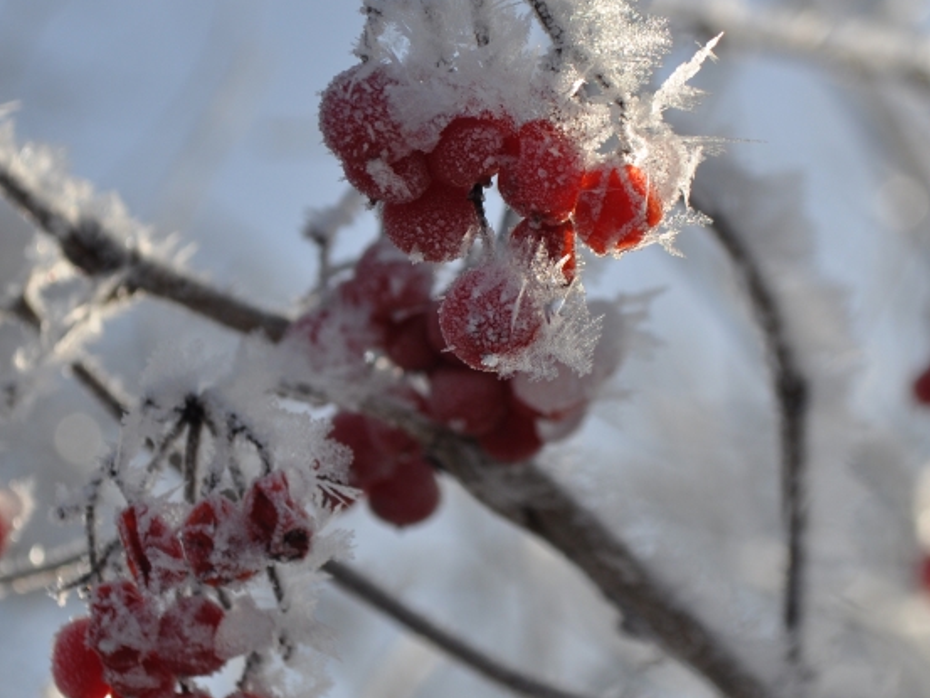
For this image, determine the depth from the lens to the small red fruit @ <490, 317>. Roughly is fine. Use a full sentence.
In camera coordinates, the small red fruit @ <490, 317> has a depth of 13cm.
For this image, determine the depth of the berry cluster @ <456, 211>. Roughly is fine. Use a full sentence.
In camera coordinates, the berry cluster @ <456, 211> has a depth of 14cm.
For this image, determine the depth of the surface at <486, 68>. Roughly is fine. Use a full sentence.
In camera coordinates, the surface at <486, 68> has a depth of 14cm.
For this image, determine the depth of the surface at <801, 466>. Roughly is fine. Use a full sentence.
In camera coordinates, the surface at <801, 466> has a depth of 21cm.
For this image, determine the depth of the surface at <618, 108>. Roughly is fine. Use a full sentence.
In camera coordinates, the surface at <618, 108> has a depth of 13cm.
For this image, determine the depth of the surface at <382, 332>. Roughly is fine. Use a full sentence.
In camera coordinates, the surface at <382, 332> has a depth of 17cm.
